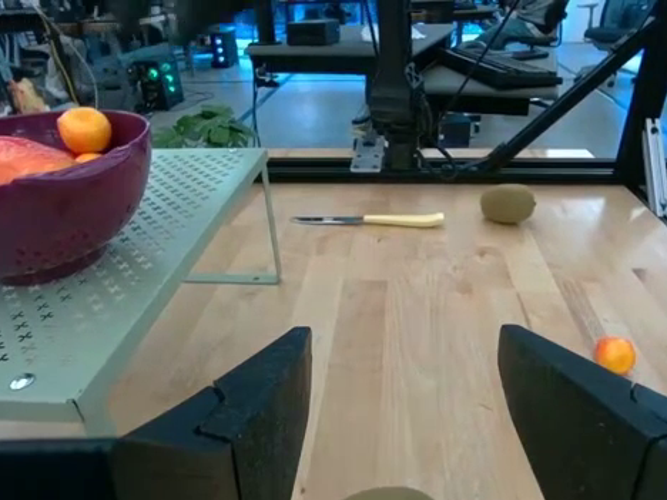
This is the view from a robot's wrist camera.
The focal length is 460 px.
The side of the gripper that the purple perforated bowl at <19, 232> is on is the left.
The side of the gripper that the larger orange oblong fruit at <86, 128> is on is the left.
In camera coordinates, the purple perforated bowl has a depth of 21.1 cm.
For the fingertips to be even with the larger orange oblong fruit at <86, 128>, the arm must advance 20.7 cm.
